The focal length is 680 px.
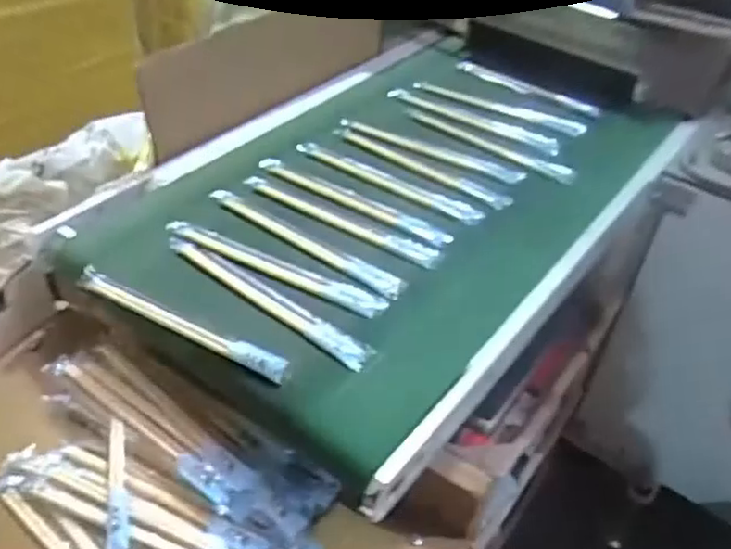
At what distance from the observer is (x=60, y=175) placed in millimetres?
1013

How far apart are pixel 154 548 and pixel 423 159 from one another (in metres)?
0.50

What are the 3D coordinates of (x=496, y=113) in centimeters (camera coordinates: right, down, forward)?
(16.8, -20.6, 87.6)

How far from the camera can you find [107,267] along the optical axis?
62.2cm

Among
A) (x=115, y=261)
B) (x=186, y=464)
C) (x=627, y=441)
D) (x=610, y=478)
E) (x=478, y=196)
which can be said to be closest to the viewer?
(x=186, y=464)

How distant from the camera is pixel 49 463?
0.58 m

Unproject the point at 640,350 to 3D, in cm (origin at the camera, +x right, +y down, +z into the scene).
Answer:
(39.5, 10.8, 98.0)

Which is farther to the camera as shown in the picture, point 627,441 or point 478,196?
point 627,441

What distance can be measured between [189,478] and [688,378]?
707 millimetres

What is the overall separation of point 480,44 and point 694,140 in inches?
14.13

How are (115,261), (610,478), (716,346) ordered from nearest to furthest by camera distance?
1. (115,261)
2. (716,346)
3. (610,478)

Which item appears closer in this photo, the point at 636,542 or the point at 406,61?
the point at 406,61

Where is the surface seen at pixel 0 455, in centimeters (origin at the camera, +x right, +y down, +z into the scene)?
(-31.9, 15.8, 59.7)

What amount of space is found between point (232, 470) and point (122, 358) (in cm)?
16.8

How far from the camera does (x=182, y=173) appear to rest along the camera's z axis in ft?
2.40

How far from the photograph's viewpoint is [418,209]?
72.1 centimetres

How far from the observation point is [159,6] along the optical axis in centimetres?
160.0

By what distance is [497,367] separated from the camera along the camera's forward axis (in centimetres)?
59.4

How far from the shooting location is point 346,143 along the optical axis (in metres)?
0.80

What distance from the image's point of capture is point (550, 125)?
850mm

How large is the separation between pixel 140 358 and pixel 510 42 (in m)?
0.71

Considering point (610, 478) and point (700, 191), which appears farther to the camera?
point (610, 478)

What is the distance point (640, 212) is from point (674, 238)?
0.07 metres
